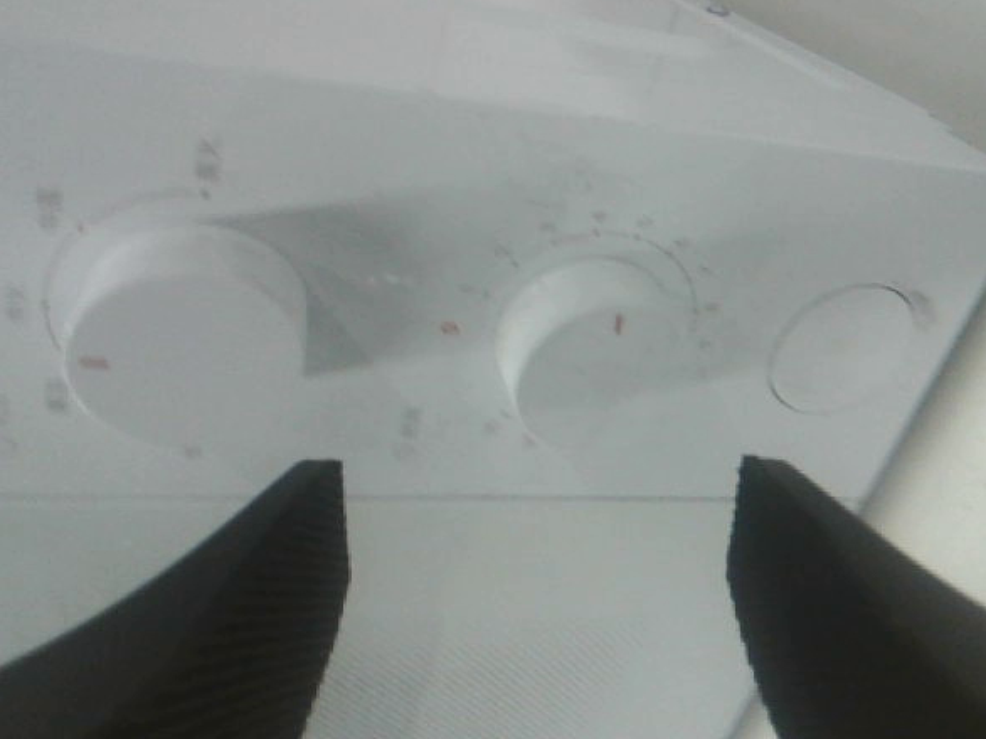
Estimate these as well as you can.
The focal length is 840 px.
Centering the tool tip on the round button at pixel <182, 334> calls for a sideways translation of 5.7 centimeters to the left.
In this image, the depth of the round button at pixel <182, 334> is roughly 13.7 centimeters.
